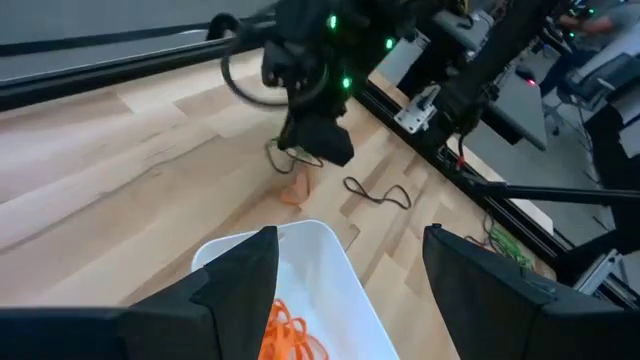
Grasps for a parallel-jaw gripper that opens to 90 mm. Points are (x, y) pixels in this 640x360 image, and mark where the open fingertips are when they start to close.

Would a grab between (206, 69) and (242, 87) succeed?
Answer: Yes

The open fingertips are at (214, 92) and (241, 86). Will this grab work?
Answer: Yes

